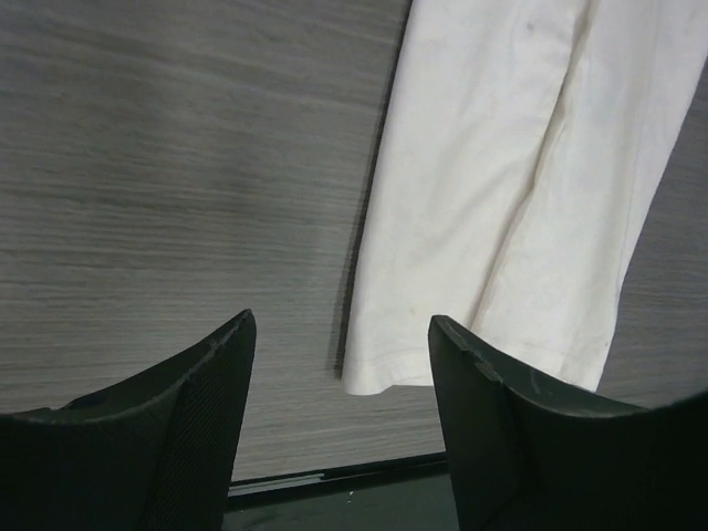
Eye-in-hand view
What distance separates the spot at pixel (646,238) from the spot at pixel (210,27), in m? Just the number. 0.353
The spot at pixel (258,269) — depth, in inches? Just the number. 9.1
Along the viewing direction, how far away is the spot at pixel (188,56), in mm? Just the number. 193
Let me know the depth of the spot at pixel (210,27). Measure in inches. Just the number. 7.6
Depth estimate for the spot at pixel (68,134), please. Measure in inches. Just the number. 7.2
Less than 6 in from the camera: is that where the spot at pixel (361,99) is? no
